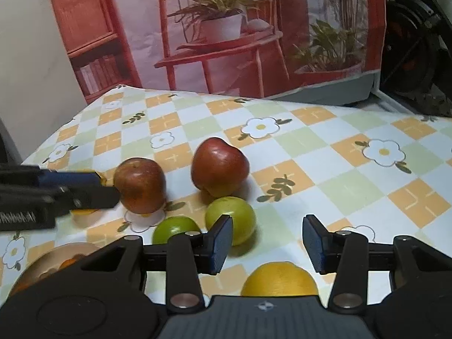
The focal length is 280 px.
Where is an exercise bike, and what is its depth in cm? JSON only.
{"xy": [415, 62], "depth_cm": 107.8}
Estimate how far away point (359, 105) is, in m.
1.277
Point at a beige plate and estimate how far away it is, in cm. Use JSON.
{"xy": [51, 260], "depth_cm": 22.3}
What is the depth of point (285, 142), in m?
0.379
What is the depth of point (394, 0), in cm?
103.5
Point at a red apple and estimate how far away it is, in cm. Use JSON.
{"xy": [218, 166], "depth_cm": 27.6}
